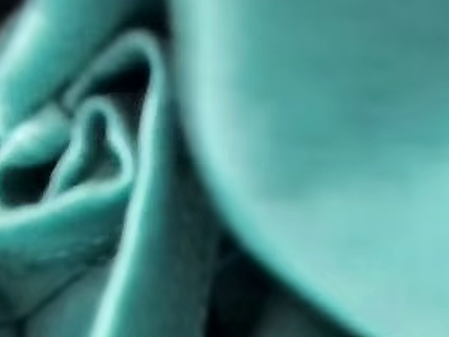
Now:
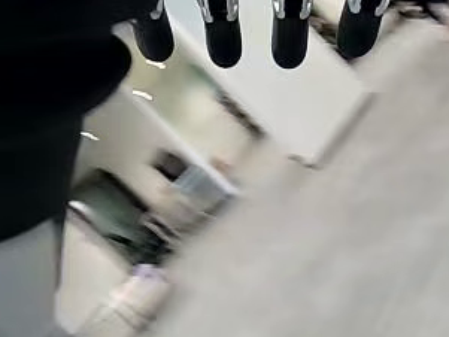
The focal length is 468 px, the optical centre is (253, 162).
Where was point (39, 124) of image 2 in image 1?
on the gripper
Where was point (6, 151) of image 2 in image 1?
on the gripper
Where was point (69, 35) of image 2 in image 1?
on the gripper
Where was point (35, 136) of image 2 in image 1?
on the gripper
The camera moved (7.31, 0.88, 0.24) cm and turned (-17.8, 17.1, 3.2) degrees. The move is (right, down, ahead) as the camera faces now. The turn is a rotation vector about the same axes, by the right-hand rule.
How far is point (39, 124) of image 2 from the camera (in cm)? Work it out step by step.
Match in image 1: it moves with the camera, so can't triangulate
Estimated depth ≈ 5.8 cm
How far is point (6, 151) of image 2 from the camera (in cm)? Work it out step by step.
Match in image 1: it moves with the camera, so can't triangulate
Estimated depth ≈ 5.7 cm
